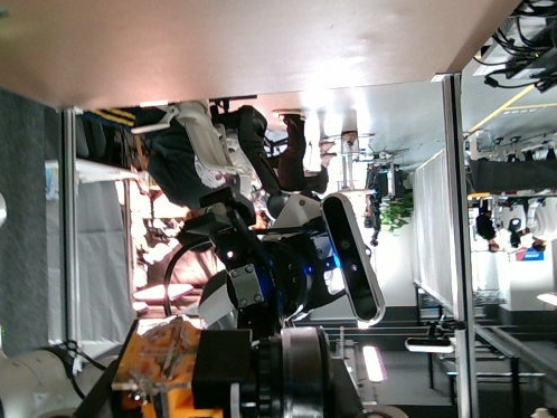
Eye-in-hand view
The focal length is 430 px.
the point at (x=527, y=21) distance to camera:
37.3 in
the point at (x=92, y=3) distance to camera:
29.6 in
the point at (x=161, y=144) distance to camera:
90.0 in
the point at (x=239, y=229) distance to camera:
14.1 in
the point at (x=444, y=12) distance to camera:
34.9 in
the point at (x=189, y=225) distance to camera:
14.8 in
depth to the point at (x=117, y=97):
50.8 in
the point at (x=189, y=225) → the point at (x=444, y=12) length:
30.4 in
